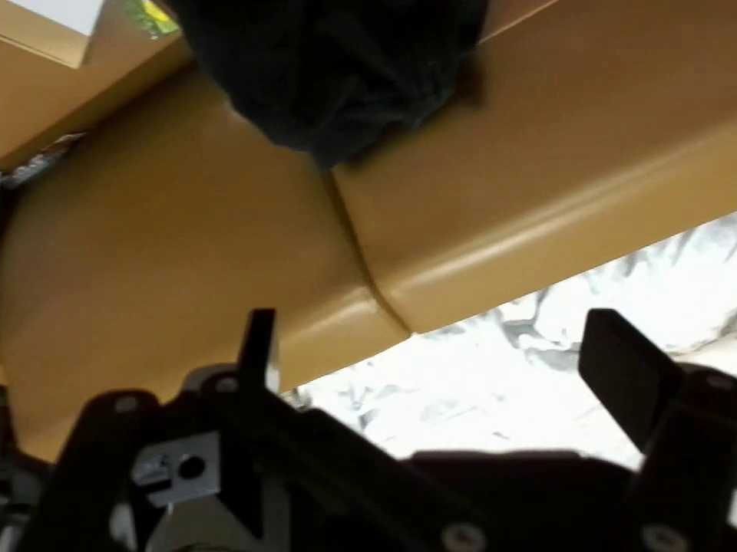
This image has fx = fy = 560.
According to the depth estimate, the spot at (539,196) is 56 cm from the camera.
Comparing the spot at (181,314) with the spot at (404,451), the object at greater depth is the spot at (404,451).
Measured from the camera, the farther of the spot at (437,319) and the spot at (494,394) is the spot at (494,394).
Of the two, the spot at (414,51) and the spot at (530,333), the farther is the spot at (530,333).
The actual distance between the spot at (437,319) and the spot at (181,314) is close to 32 cm.
